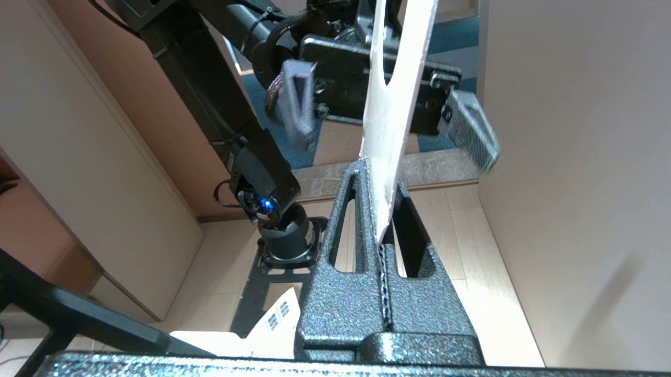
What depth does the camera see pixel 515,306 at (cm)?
93.4 centimeters.

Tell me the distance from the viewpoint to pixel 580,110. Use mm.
513 millimeters.

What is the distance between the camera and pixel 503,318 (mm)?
920 millimeters.

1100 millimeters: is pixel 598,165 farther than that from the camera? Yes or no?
No.

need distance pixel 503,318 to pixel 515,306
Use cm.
5.0 centimeters.

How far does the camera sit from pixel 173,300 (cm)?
125.3 centimeters.

